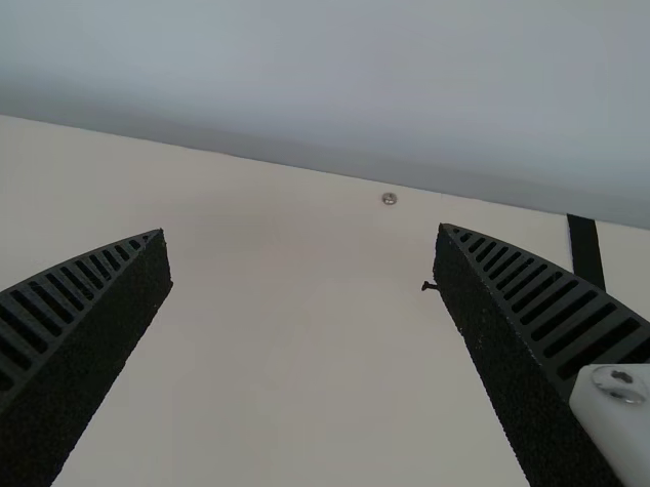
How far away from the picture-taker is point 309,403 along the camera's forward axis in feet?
0.938

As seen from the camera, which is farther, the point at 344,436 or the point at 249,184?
the point at 249,184

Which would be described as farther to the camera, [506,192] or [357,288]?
[506,192]

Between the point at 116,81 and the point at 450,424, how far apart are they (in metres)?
0.471

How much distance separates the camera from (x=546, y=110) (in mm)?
340

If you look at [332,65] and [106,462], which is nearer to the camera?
[106,462]

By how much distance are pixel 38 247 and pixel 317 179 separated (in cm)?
26.0

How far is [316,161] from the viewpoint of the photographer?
448 millimetres

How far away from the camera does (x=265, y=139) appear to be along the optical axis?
1.460ft

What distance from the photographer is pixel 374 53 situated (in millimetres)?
345

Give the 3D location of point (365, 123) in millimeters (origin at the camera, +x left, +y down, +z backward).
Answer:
(-40, -118, -396)

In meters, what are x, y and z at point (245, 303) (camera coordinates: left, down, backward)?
(0.064, 0.049, -0.327)

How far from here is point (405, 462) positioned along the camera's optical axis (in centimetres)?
26.5

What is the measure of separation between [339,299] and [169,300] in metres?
0.139

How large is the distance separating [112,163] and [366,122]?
26.1 centimetres

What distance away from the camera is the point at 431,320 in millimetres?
319

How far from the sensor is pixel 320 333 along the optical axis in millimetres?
313

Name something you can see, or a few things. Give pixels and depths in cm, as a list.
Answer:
- strip [586, 249]: 35.0 cm
